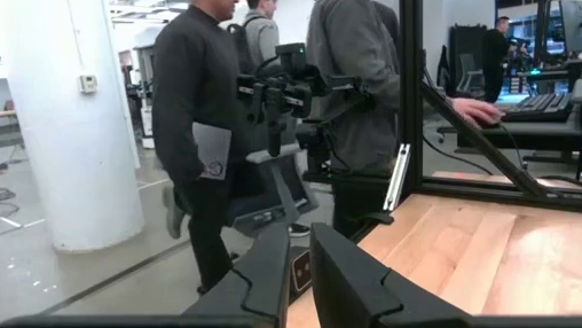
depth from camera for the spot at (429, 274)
Roughly 47.8 centimeters
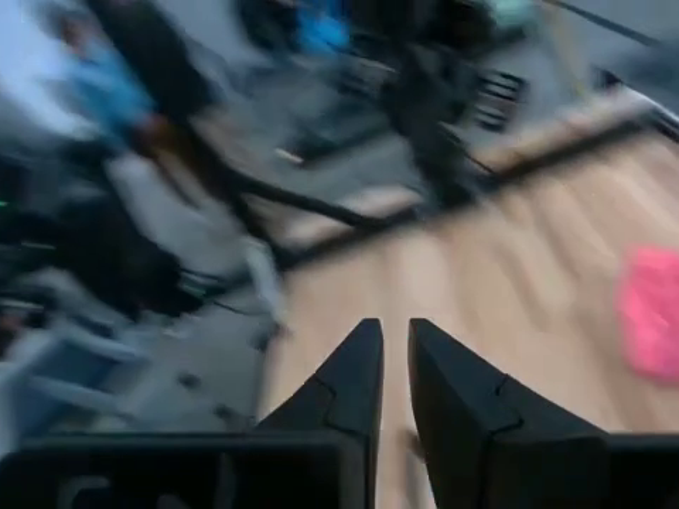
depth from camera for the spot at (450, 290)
Roughly 67.2 centimeters
